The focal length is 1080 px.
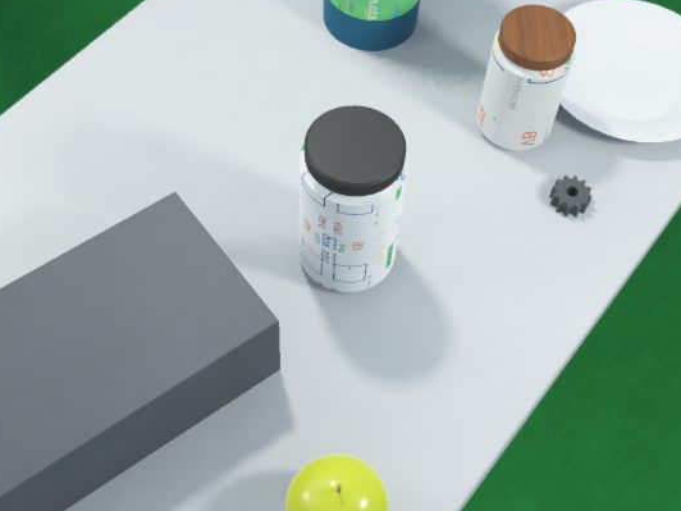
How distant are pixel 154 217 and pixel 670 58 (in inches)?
19.81

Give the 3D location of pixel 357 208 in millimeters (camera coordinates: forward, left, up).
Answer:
(742, -12, 32)

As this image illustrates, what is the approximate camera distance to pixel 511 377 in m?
0.816

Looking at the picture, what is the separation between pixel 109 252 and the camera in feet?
2.523

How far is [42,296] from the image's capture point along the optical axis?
74.9 cm

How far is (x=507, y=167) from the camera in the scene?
0.918 meters

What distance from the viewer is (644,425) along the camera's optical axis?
169.2cm

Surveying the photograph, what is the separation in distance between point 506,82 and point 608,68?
0.542ft

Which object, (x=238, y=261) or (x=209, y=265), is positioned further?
(x=238, y=261)

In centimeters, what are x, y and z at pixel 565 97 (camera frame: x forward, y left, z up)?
(93.8, -19.6, 13.8)

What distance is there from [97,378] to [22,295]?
3.32 inches

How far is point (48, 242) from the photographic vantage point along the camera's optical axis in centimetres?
86.3

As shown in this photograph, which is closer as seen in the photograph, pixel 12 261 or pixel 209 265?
pixel 209 265

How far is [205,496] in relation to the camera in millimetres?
761

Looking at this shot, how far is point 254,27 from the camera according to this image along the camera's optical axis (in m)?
0.989

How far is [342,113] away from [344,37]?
24.0 centimetres
